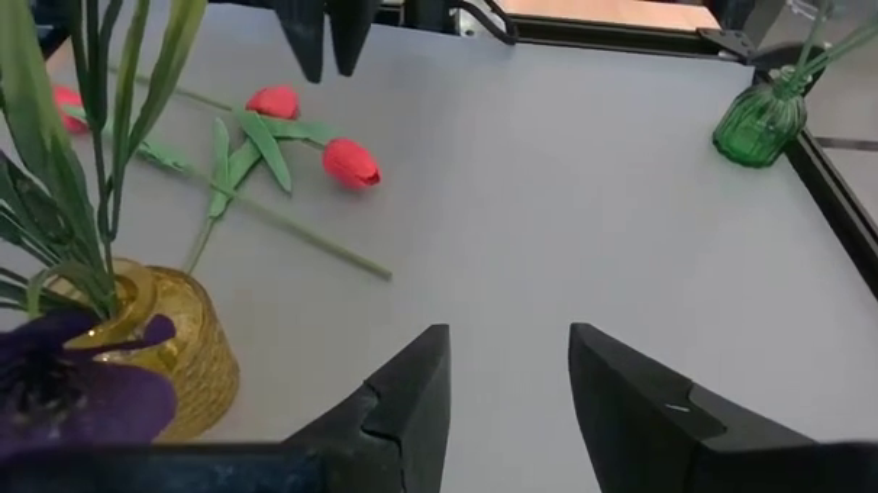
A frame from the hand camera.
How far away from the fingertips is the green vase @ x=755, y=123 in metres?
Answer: 0.431
